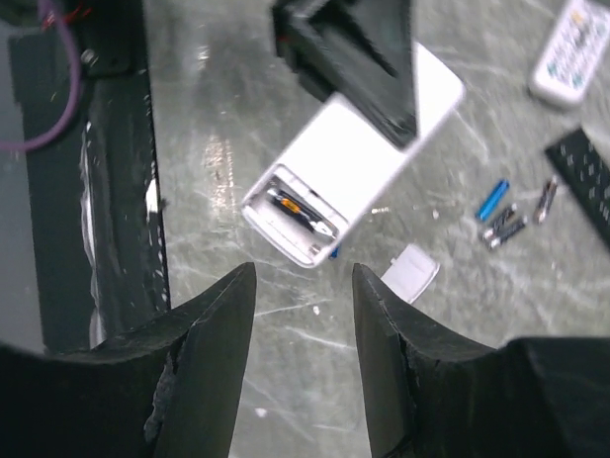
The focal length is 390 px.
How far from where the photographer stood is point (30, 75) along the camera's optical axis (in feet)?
1.216

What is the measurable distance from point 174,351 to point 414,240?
316 mm

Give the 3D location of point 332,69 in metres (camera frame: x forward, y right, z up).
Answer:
(0.190, 0.014, 0.078)

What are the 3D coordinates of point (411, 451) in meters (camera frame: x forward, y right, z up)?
(0.068, 0.019, -0.039)

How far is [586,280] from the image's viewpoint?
357mm

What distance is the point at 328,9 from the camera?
188 millimetres

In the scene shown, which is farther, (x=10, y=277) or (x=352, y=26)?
(x=10, y=277)

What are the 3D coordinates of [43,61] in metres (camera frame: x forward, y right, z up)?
(0.371, -0.248, 0.158)

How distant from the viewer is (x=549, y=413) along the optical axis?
1.16 inches

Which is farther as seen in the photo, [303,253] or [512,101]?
[512,101]

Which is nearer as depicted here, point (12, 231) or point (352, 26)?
point (352, 26)

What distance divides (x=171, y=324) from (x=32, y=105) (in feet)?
1.267

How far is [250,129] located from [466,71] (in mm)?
214

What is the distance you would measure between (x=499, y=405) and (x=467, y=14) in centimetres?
42.4

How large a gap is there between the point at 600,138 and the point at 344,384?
33.7 cm

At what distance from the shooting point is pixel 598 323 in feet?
1.165

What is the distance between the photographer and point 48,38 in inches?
14.60

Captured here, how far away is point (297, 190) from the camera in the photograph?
0.204 meters

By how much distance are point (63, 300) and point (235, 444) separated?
20.7 cm

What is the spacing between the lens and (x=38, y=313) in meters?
0.364

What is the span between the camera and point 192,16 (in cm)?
37.4
